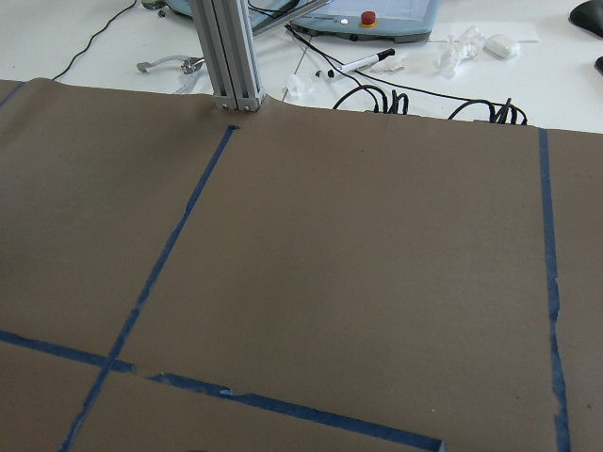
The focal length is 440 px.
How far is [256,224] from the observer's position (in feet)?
1.627

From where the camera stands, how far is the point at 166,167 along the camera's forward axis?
1.859ft

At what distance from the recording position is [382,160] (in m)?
0.541

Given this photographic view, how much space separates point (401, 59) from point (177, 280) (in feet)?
2.022

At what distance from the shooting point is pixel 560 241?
0.448 metres

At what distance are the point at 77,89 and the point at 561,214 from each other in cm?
70.5

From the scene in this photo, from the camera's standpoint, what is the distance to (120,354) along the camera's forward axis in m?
0.413

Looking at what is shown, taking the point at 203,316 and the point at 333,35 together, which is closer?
the point at 203,316

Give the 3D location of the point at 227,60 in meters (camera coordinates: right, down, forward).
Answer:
(-0.095, -0.208, 0.553)

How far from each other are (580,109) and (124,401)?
30.46 inches

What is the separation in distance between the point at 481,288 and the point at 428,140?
21.5 centimetres

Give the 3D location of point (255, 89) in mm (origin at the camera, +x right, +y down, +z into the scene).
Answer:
(-63, -181, 586)

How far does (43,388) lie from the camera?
39.9cm

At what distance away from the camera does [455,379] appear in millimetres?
373

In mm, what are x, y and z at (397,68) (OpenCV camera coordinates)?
(177, -293, 816)

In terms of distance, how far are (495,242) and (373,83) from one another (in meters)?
0.450

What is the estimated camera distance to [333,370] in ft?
1.268

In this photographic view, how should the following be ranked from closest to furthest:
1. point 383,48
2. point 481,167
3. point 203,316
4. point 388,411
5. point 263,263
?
point 388,411 → point 203,316 → point 263,263 → point 481,167 → point 383,48

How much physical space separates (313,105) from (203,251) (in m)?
0.405

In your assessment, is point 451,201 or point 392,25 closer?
point 451,201

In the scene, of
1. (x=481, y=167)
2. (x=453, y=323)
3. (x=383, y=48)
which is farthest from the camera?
(x=383, y=48)

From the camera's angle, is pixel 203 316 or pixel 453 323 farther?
pixel 203 316

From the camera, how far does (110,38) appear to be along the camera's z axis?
1000mm
